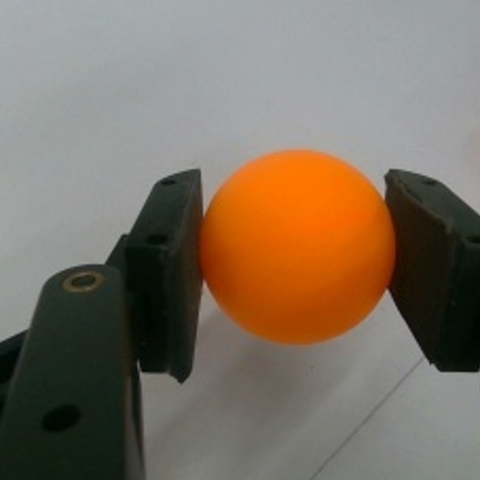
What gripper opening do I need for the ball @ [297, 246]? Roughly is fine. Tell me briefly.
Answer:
To fit around the ball @ [297, 246], the fingers should spread 4 cm.
